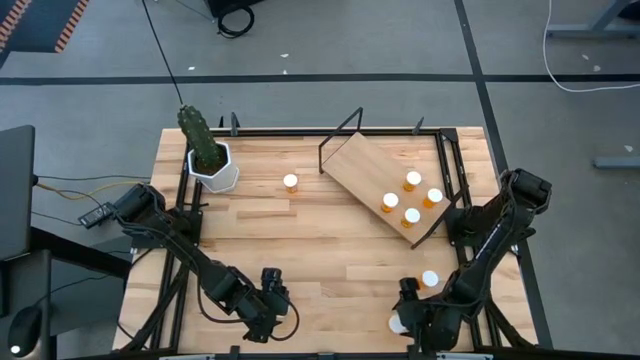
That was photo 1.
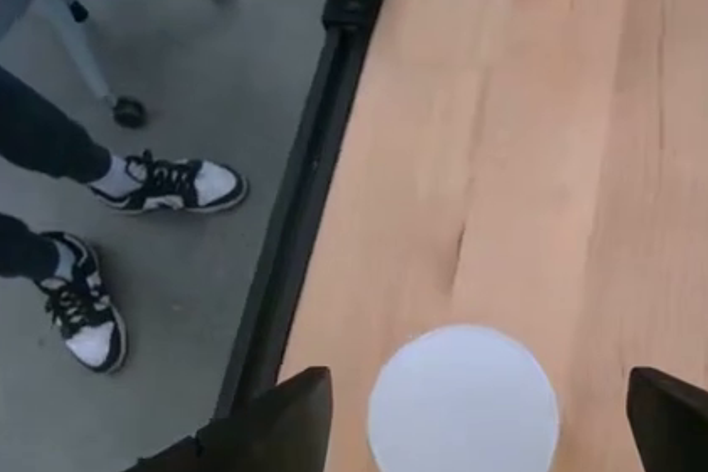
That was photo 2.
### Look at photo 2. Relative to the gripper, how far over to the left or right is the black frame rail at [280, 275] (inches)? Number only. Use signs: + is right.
-2.7

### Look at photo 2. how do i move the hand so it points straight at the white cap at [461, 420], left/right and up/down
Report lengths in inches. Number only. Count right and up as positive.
(-0.2, -0.7)

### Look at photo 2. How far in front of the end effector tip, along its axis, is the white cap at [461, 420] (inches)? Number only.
0.5

